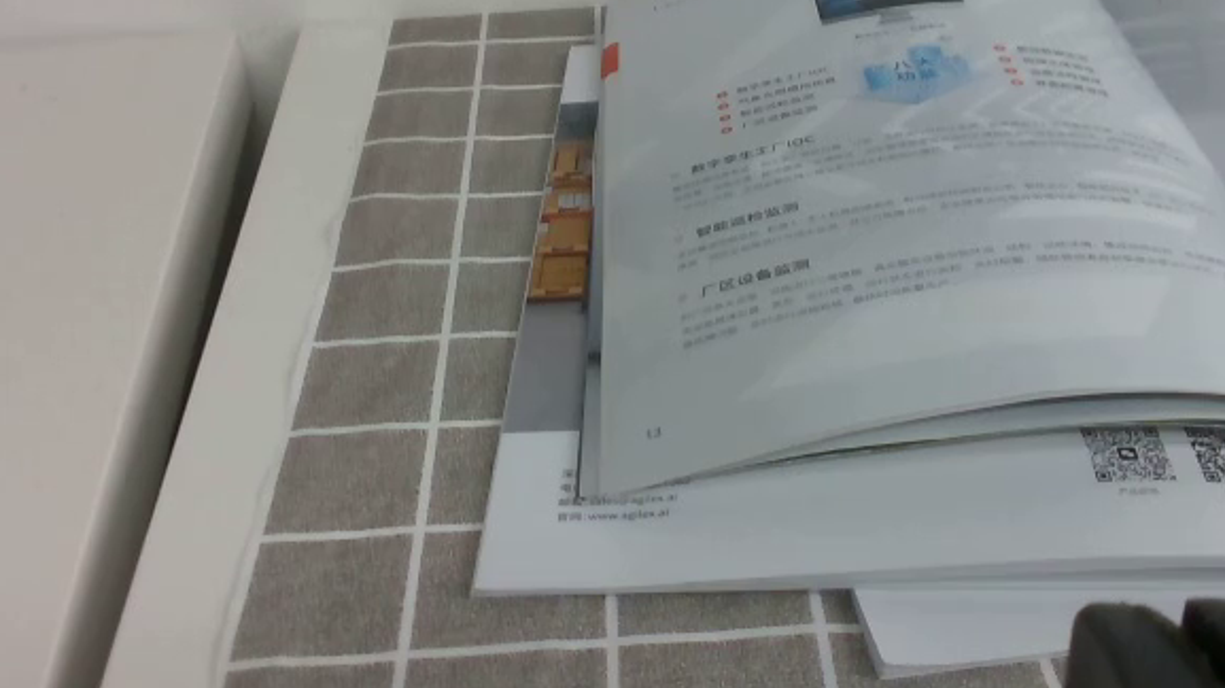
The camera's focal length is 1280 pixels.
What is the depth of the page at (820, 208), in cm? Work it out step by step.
True size ≈ 19.6 cm
Edge pixels: (603, 229), (1212, 172)
Apparent size = √((1212 − 603)² + (229 − 172)²) = 612 px
Depth = focal length × true size / apparent size = 1280 × 19.6 / 612 = 41.0 cm
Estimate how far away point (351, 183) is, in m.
0.467
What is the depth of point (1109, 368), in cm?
32.4
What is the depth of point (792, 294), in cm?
36.5
